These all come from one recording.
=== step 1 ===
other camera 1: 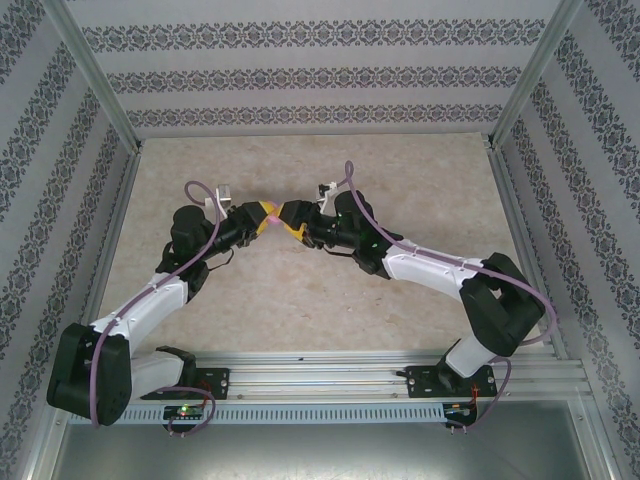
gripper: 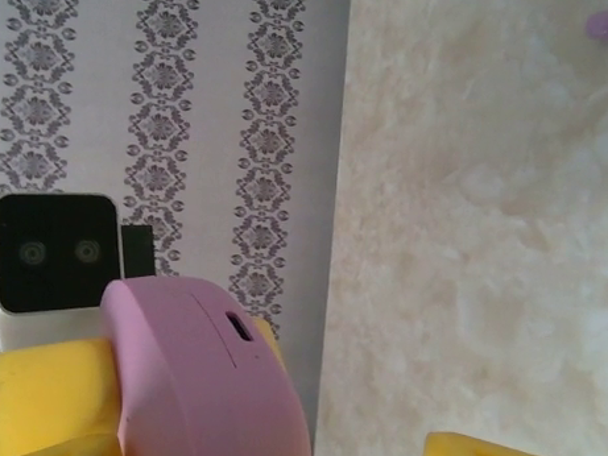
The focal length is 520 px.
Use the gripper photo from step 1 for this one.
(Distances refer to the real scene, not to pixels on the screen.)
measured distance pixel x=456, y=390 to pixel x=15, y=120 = 52 centimeters
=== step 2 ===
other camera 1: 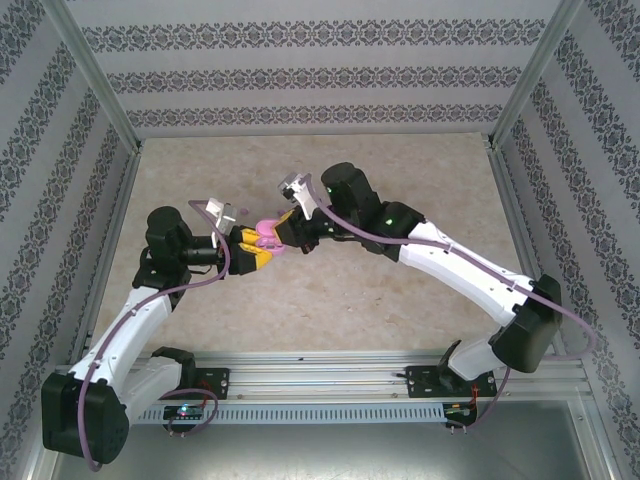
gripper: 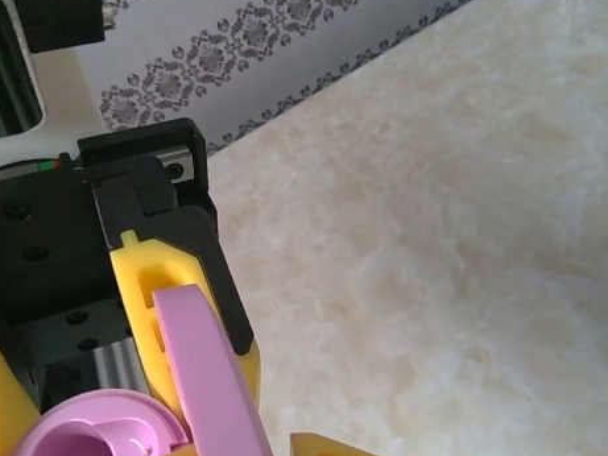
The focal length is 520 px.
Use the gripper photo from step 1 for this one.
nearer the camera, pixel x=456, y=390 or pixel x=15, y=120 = pixel x=456, y=390
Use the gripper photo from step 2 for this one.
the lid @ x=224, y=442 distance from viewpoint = 6 centimeters
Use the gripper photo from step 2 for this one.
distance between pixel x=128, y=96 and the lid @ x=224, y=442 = 60 centimeters
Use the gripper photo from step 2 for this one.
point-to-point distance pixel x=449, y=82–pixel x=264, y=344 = 34 centimeters
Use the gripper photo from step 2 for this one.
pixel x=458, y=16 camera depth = 63 centimeters
